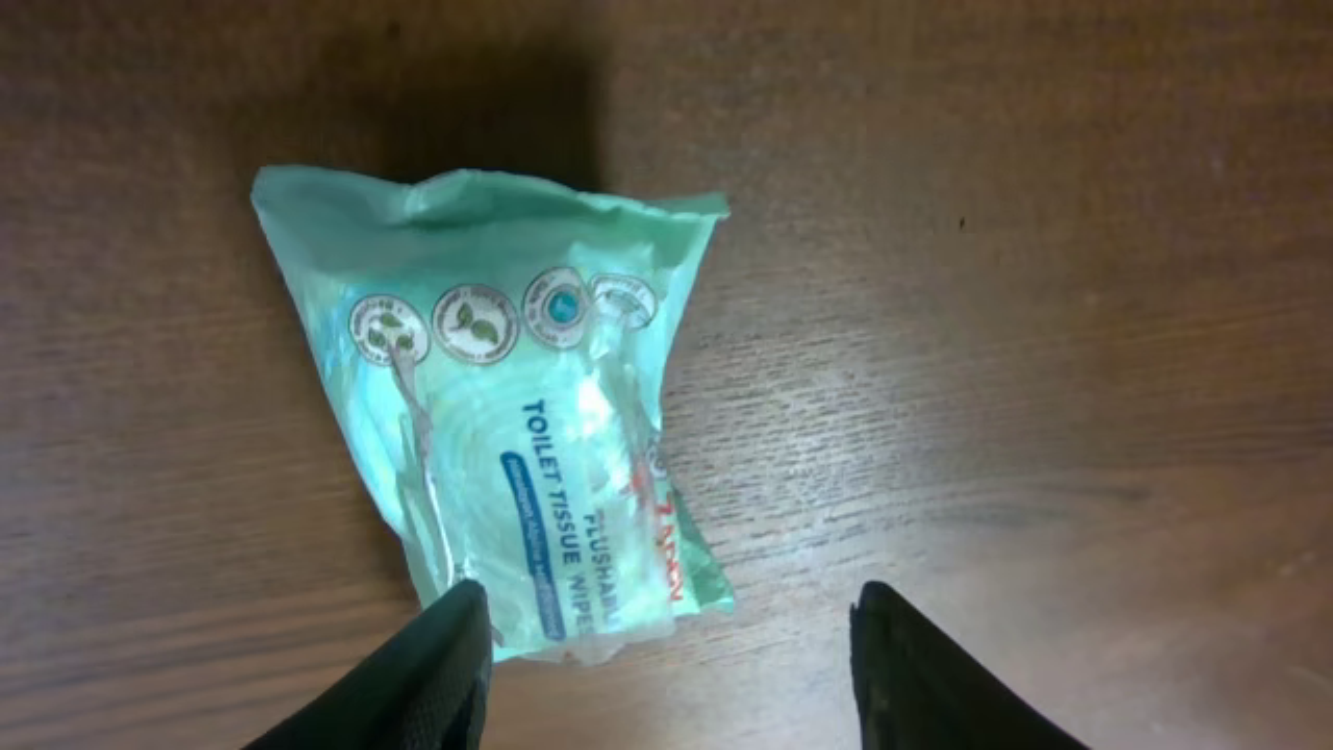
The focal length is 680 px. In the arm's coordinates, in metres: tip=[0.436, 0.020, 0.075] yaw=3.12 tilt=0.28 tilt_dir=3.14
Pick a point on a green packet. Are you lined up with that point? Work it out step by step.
Green packet: at (488, 284)
Where the gripper would land: (614, 500)
Error right in the image ≈ -0.018 m
Error up in the image ≈ 0.039 m
Image right, in the arm's axes = (cos(yaw), sin(yaw)) = (cos(3.12), sin(3.12)) = (-1.000, 0.022)
Image up, in the arm's axes = (-sin(yaw), cos(yaw)) = (-0.022, -1.000)
Move = error right × image right + error up × image up = -0.018 × (-1.000, 0.022) + 0.039 × (-0.022, -1.000) = (0.017, -0.039) m
Target = tip + move = (0.436, 0.020) + (0.017, -0.039) = (0.453, -0.019) m
Length of the move = √(0.017² + (-0.039)²) = 0.043 m
Lined up (within 0.02 m)? 0.043 ≥ 0.02, so no
